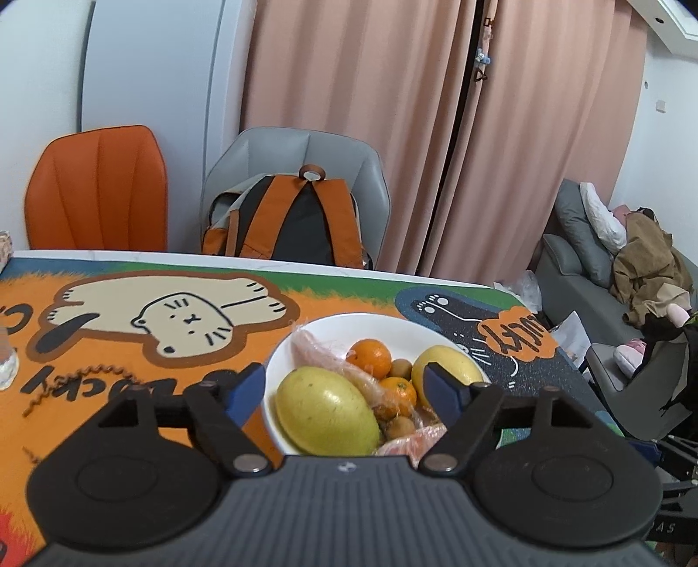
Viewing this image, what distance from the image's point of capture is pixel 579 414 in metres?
0.073

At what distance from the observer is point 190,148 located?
86.8 cm

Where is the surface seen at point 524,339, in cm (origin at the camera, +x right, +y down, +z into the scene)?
(26.4, 7.2, 42.4)

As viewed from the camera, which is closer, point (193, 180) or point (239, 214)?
point (239, 214)

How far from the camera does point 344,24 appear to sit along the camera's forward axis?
106.3 cm

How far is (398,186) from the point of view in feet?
5.056

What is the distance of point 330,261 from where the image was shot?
0.685 meters

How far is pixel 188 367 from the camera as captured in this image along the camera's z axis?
0.283m

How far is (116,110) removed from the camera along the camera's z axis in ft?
2.375

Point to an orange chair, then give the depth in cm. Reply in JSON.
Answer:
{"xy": [96, 187], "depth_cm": 73.0}

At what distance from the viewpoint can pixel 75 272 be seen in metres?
0.360

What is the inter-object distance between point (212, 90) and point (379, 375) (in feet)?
3.138

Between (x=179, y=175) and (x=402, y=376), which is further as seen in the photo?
(x=179, y=175)

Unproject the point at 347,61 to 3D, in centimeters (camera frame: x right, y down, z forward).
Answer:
(0.8, -100.4, 116.8)

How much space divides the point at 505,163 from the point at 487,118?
28.1 centimetres

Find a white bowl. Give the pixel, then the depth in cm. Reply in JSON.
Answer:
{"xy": [392, 325], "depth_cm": 33.7}

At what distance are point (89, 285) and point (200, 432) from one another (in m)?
0.420

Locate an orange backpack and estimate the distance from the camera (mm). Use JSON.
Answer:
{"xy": [287, 222], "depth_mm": 689}

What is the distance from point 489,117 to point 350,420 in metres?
1.629

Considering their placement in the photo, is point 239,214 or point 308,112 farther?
point 308,112
